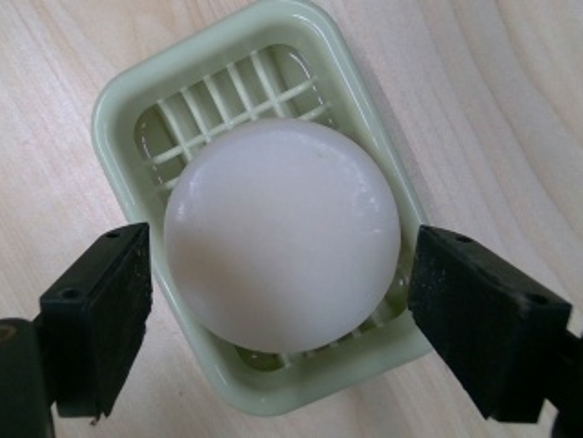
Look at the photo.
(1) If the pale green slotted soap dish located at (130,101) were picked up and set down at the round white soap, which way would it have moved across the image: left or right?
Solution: right
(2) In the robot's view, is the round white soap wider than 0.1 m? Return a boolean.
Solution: false
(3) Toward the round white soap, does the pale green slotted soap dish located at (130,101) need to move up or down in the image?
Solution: down
